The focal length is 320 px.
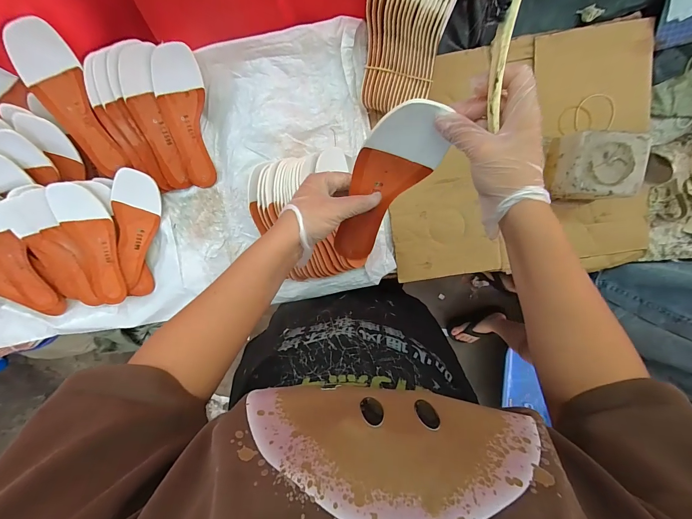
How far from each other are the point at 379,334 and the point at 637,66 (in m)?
0.70

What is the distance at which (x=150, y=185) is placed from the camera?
2.025ft

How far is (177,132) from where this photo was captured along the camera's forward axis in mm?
601

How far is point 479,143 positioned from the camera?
28.1 centimetres

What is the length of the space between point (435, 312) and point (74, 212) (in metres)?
1.28

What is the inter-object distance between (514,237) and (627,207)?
0.53 m

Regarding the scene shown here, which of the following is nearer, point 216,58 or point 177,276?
point 216,58

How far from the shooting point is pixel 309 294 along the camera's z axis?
26.87 inches

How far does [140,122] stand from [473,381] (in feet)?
4.90

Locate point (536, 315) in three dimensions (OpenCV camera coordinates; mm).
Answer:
(195, 58, 326)

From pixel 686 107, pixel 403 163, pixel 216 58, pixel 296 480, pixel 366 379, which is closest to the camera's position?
pixel 296 480

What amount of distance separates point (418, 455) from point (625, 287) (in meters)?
0.73

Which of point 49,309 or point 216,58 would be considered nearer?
point 216,58

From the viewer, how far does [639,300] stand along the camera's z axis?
64.9cm

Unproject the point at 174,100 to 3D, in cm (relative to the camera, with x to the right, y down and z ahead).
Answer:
(-31.0, -28.7, 57.6)

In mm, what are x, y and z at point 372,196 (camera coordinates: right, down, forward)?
(31, -73, 370)

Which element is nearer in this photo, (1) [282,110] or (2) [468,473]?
(2) [468,473]

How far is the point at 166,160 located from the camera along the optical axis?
612mm

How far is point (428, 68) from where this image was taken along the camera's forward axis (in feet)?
1.85

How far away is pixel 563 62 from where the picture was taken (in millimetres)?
590

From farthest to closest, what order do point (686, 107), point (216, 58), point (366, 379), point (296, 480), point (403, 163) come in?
point (686, 107) → point (216, 58) → point (403, 163) → point (366, 379) → point (296, 480)

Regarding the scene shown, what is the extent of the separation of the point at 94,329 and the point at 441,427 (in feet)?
2.62

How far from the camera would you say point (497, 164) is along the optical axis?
0.28 meters
